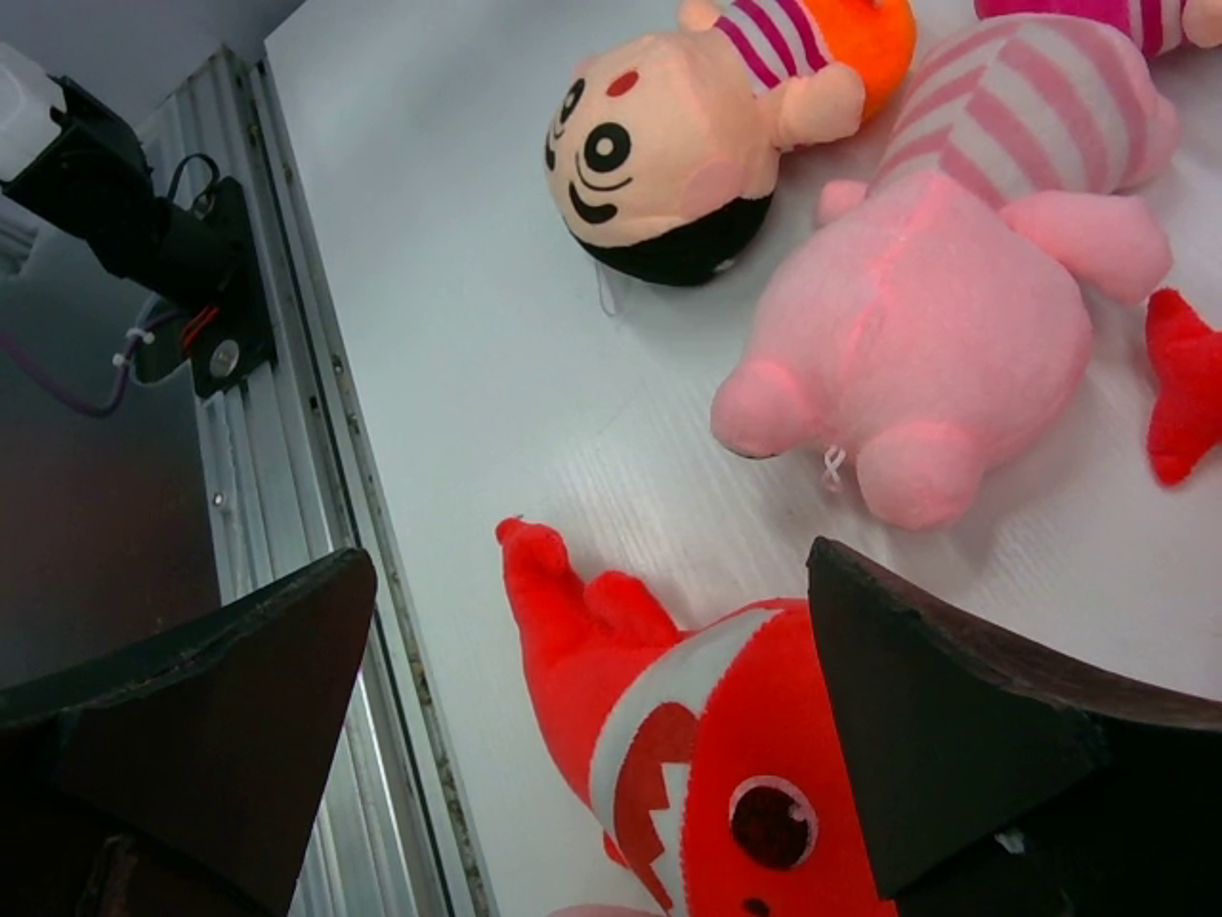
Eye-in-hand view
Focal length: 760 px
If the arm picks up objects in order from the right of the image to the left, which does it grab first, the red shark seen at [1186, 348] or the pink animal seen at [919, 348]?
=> the red shark
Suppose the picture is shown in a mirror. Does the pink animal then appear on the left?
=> yes
